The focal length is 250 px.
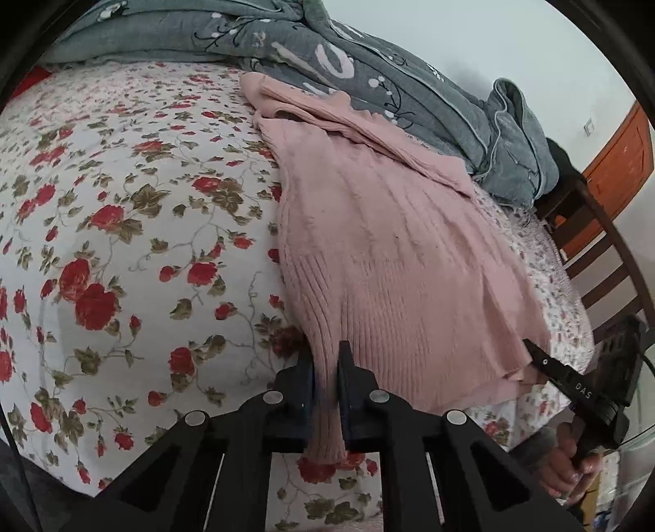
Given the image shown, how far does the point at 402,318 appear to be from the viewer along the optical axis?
0.138 m

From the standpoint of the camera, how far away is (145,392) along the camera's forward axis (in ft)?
0.274

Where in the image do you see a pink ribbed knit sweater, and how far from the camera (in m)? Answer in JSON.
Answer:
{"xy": [389, 245], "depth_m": 0.161}

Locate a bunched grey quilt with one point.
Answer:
(368,69)

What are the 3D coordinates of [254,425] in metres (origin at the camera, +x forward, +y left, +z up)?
(0.063, 0.020, -0.040)

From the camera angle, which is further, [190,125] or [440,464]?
[190,125]

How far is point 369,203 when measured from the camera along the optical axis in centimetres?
17.6

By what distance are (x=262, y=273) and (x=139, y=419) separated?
0.095 m

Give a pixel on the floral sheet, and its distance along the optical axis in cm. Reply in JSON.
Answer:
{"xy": [122, 225], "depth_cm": 9.9}

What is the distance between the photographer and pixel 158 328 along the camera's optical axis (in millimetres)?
92

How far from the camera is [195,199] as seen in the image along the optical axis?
12.5 centimetres

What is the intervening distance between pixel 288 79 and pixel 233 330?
0.498 metres

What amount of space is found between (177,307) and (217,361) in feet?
0.098

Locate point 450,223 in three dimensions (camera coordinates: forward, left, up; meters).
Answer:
(0.230, -0.131, 0.063)

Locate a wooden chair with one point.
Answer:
(605,245)

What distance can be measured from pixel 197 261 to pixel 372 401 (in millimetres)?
97

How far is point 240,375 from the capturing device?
0.103 metres

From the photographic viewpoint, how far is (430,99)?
408 millimetres

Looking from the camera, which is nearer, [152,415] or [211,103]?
[152,415]

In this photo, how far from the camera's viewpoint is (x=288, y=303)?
121 mm

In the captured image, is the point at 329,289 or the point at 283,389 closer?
the point at 283,389
